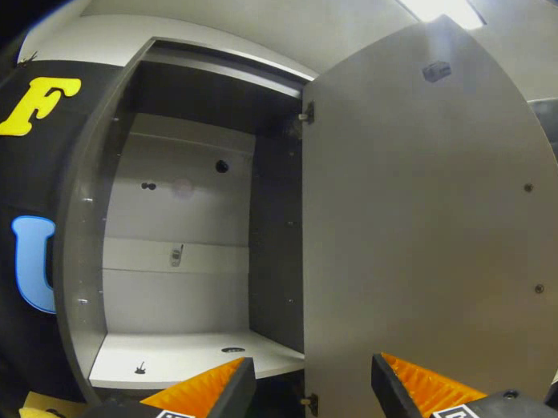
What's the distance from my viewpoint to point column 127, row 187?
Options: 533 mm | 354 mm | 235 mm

533 mm

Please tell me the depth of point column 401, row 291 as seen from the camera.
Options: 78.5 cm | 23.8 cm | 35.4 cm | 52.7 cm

23.8 cm

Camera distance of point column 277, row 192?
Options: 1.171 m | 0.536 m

0.536 m

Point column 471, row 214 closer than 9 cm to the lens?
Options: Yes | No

No

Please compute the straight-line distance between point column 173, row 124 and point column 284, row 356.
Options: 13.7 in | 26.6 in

26.6 in

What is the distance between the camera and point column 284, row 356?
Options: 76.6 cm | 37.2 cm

37.2 cm

